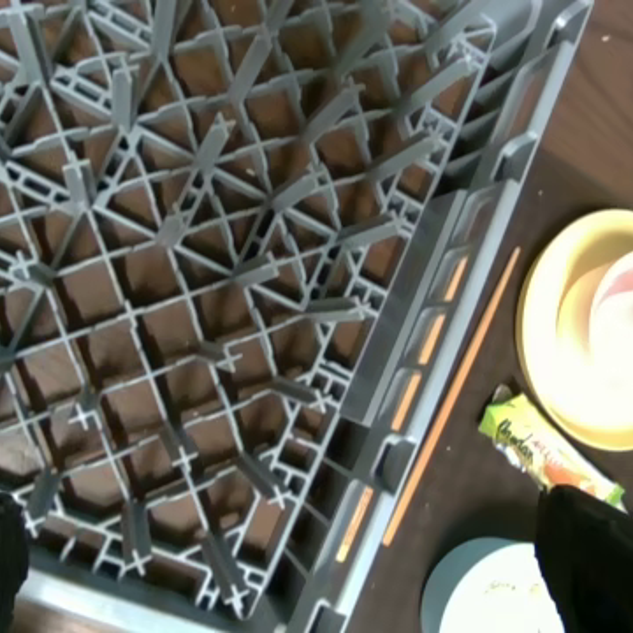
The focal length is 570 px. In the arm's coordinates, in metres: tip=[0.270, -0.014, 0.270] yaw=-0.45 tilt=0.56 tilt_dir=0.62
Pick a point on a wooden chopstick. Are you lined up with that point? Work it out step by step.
Wooden chopstick: pixel (507, 273)
Where the gripper would land: (146, 383)
Gap right in the image ≈ 0.265 m
Gap up in the image ≈ 0.077 m
Image right, in the arm's axes = (cos(yaw), sin(yaw)) = (cos(-0.45), sin(-0.45)) = (0.900, -0.435)
Image up, in the arm's axes = (-sin(yaw), cos(yaw)) = (0.435, 0.900)
Move = gap right * image right + gap up * image up = 0.265 * (0.900, -0.435) + 0.077 * (0.435, 0.900) = (0.272, -0.046) m
Target = tip + move = (0.270, -0.014) + (0.272, -0.046) = (0.542, -0.060) m
Length of the move = sqrt(0.272^2 + (-0.046)^2) = 0.276 m
Lined up (within 0.02 m)? 0.276 >= 0.02, so no
